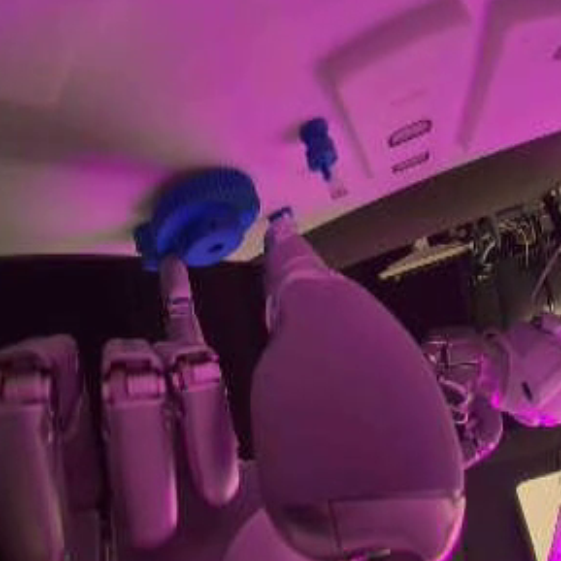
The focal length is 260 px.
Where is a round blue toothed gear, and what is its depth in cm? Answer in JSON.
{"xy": [206, 216], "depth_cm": 12.8}
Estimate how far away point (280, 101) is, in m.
0.086
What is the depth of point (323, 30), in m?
0.057
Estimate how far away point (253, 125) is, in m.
0.096
